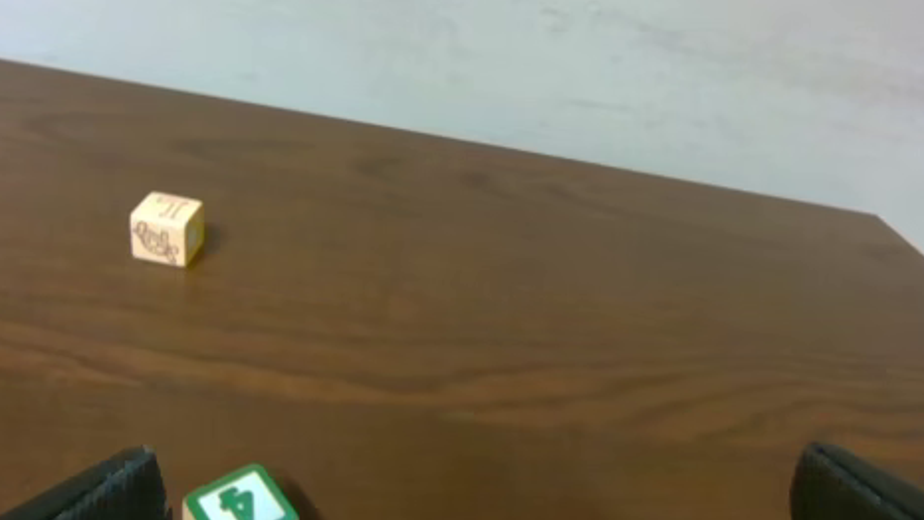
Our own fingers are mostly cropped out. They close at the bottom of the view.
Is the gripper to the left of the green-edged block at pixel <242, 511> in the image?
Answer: No.
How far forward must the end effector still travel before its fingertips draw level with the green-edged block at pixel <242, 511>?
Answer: About 0.094 metres along the axis.
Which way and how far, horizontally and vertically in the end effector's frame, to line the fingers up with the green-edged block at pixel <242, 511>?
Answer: You'd move 0.079 metres left and 0.101 metres down.
